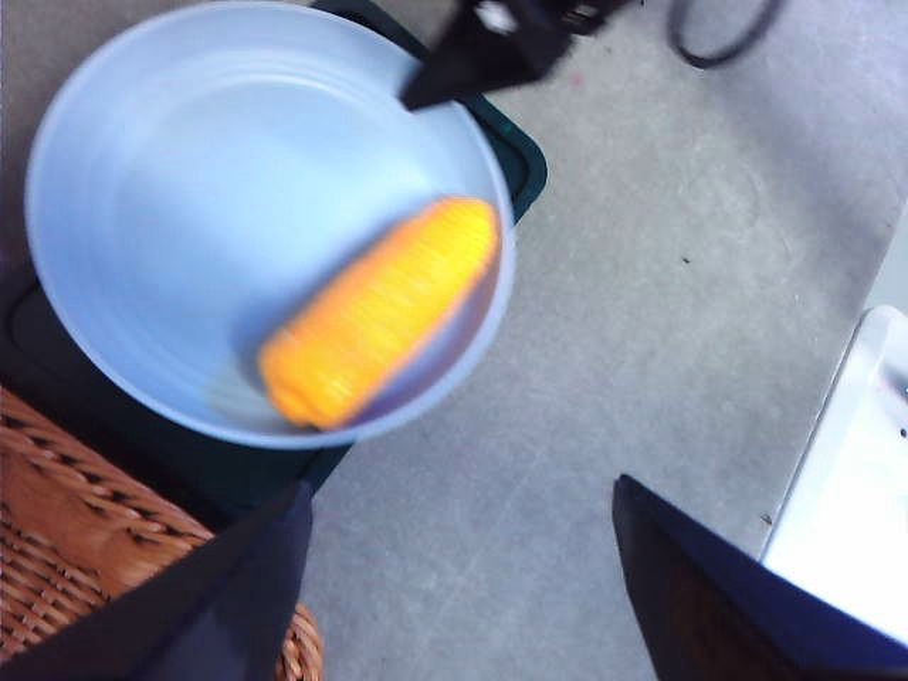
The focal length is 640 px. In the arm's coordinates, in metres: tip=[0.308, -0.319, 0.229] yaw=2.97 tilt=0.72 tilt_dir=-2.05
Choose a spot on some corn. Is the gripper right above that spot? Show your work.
Corn: pixel (329, 361)
Where the gripper would land: (360, 534)
Offset right in the picture ≈ -0.022 m
Offset up in the picture ≈ 0.068 m
Picture right, in the arm's axes = (cos(yaw), sin(yaw)) = (cos(2.97), sin(2.97)) = (-0.985, 0.171)
Picture up, in the arm's axes = (-sin(yaw), cos(yaw)) = (-0.171, -0.985)
Move = offset right × picture right + offset up × picture up = -0.022 × (-0.985, 0.171) + 0.068 × (-0.171, -0.985) = (0.010, -0.071) m
Target = tip + move = (0.308, -0.319) + (0.010, -0.071) = (0.318, -0.390) m
Length of the move = √(0.010² + (-0.071)²) = 0.072 m
Lined up (within 0.02 m)? 0.072 ≥ 0.02, so no
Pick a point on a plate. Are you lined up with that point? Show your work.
Plate: pixel (229, 152)
Where the gripper would land: (360, 534)
Offset right in the picture ≈ -0.074 m
Offset up in the picture ≈ 0.178 m
Picture right, in the arm's axes = (cos(yaw), sin(yaw)) = (cos(2.97), sin(2.97)) = (-0.985, 0.171)
Picture up, in the arm's axes = (-sin(yaw), cos(yaw)) = (-0.171, -0.985)
Move = offset right × picture right + offset up × picture up = -0.074 × (-0.985, 0.171) + 0.178 × (-0.171, -0.985) = (0.042, -0.188) m
Target = tip + move = (0.308, -0.319) + (0.042, -0.188) = (0.350, -0.507) m
Length of the move = √(0.042² + (-0.188)²) = 0.193 m
Lined up (within 0.02 m)? 0.193 ≥ 0.02, so no
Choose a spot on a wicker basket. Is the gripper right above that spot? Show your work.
Wicker basket: pixel (87, 532)
Where the gripper would land: (360, 534)
Offset right in the picture ≈ -0.103 m
Offset up in the picture ≈ -0.001 m
Picture right, in the arm's axes = (cos(yaw), sin(yaw)) = (cos(2.97), sin(2.97)) = (-0.985, 0.171)
Picture up, in the arm's axes = (-sin(yaw), cos(yaw)) = (-0.171, -0.985)
Move = offset right × picture right + offset up × picture up = -0.103 × (-0.985, 0.171) + (-0.001) × (-0.171, -0.985) = (0.102, -0.017) m
Target = tip + move = (0.308, -0.319) + (0.102, -0.017) = (0.410, -0.336) m
Length of the move = √(0.102² + (-0.017)²) = 0.103 m
Lined up (within 0.02 m)? 0.103 ≥ 0.02, so no
